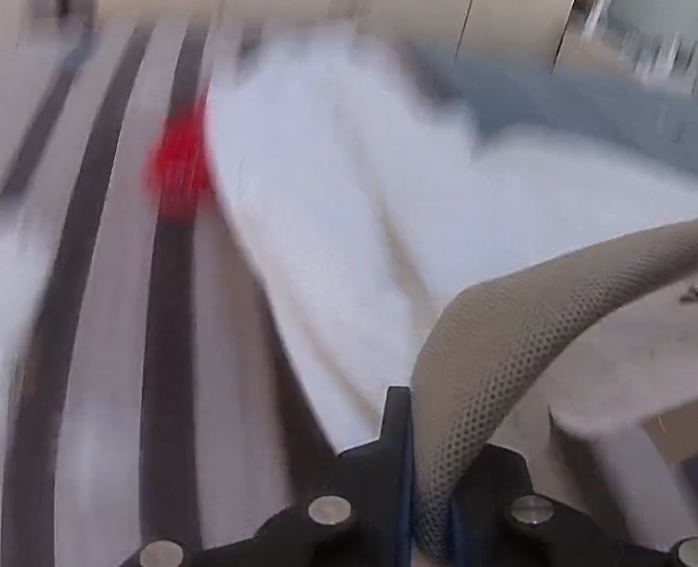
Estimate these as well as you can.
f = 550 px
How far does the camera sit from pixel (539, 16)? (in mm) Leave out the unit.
1635
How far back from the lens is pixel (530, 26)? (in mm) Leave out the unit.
1659
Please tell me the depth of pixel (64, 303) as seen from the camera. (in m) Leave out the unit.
0.426
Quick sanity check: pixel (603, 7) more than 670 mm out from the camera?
Yes
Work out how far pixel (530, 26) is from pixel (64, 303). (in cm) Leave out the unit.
174.7
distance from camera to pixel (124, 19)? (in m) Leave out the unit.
1.402
